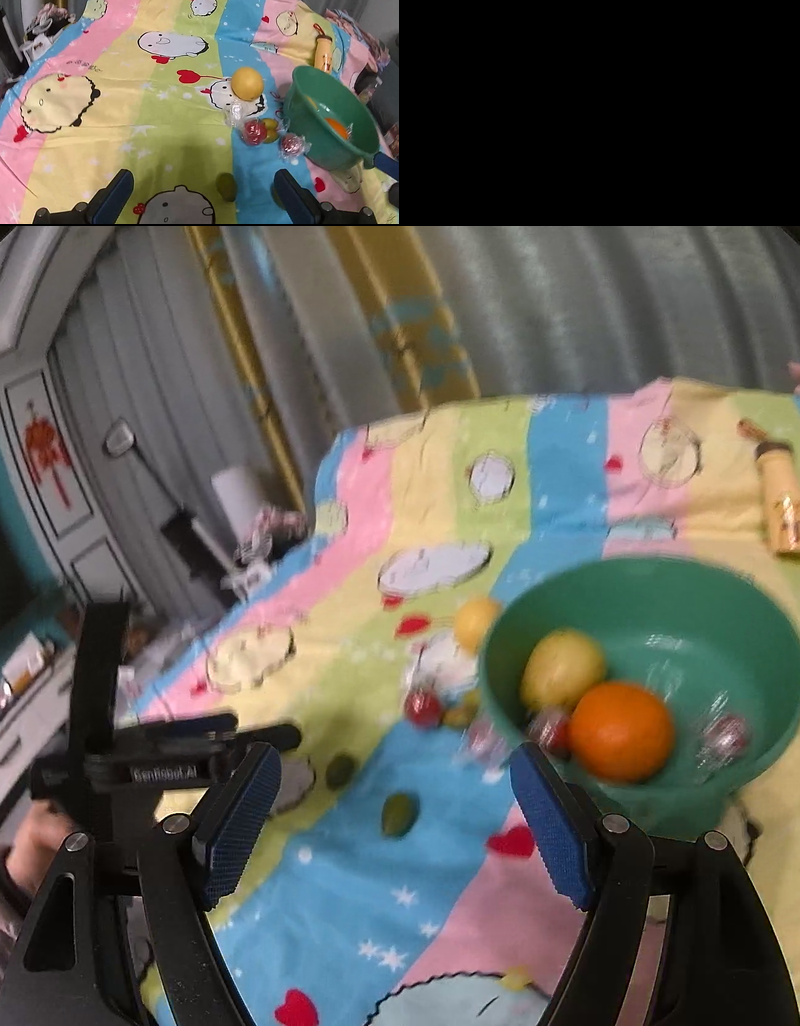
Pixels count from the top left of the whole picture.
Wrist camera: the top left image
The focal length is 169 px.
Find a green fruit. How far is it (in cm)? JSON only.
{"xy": [226, 187], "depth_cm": 16.3}
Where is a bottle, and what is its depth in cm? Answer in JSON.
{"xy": [324, 54], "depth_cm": 43.8}
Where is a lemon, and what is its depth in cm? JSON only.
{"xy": [247, 83], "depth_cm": 25.1}
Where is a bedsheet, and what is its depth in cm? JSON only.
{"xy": [164, 152], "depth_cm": 18.1}
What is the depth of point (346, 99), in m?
0.27
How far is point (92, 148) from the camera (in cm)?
15.9
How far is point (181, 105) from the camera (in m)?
0.23
